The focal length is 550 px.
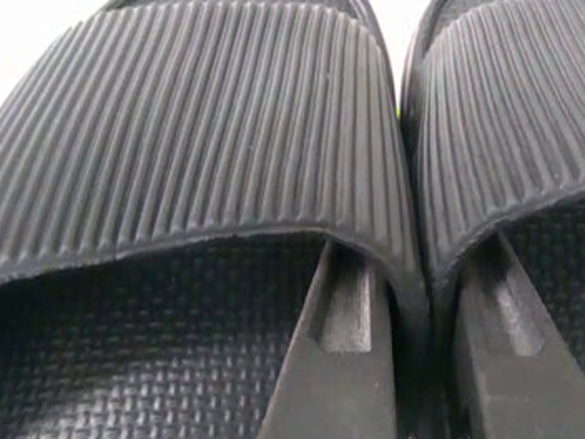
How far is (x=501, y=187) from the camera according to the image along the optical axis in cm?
6.9

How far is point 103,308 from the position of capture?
100 millimetres

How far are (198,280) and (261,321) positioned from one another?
1.5cm

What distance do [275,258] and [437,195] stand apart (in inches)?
1.50

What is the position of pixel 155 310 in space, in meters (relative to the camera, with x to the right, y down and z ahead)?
(-0.024, 0.016, 0.100)

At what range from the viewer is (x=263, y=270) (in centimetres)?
10.3

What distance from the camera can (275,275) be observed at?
0.102 meters

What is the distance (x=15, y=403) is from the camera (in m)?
0.094

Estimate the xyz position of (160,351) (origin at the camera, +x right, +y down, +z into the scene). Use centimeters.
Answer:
(-2.2, 2.2, 9.6)

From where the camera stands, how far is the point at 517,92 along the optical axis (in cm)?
8.0

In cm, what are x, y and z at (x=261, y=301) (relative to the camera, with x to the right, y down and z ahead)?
(-0.5, 1.5, 9.9)

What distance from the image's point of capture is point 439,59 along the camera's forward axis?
101 mm

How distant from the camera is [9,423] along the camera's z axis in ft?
0.305

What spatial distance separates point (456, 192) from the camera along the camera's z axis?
7.4 centimetres
